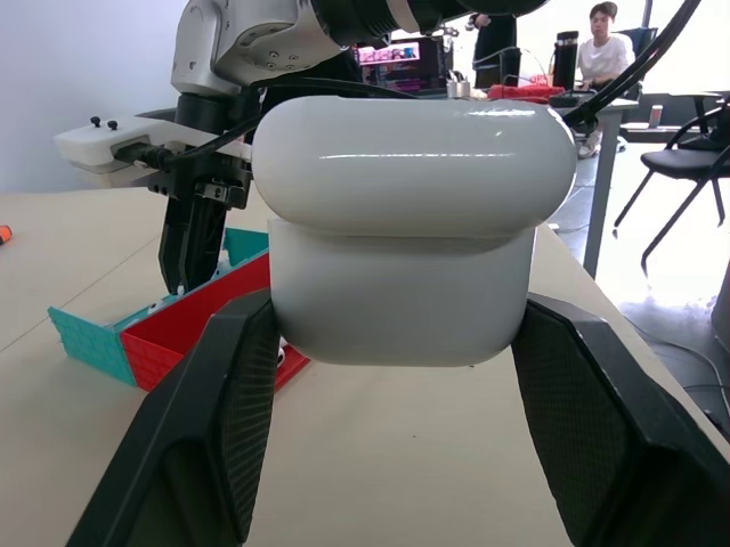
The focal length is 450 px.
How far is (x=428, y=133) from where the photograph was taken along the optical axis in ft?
0.23

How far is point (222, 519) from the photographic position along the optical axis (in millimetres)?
64

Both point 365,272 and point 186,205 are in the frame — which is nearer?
point 365,272

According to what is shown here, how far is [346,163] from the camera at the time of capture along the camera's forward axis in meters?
0.07

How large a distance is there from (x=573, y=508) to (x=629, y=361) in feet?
0.08

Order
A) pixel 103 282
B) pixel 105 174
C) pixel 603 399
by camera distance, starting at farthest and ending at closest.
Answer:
pixel 103 282
pixel 105 174
pixel 603 399

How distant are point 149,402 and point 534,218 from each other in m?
0.07

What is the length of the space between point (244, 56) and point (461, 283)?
0.849ft

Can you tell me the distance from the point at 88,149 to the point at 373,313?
0.704 feet

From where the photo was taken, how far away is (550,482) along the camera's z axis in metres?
0.08

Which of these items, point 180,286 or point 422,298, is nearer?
point 422,298

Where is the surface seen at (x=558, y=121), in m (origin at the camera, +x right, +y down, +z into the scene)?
(0.031, -0.025, 0.073)

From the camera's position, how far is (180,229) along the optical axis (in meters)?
0.29

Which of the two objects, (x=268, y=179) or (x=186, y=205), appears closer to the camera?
(x=268, y=179)

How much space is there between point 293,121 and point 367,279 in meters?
0.03

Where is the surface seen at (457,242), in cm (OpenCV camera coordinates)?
(1.6, -0.6, 7.8)

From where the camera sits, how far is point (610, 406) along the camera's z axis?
0.202 ft

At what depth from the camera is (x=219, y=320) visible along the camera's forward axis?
79mm

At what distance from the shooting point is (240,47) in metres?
0.27

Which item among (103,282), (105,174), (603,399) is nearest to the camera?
(603,399)

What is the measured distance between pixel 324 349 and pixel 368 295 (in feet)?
0.05

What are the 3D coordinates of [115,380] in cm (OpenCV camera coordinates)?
(-15.5, 6.5, 27.8)

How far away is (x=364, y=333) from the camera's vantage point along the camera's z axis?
0.09 metres
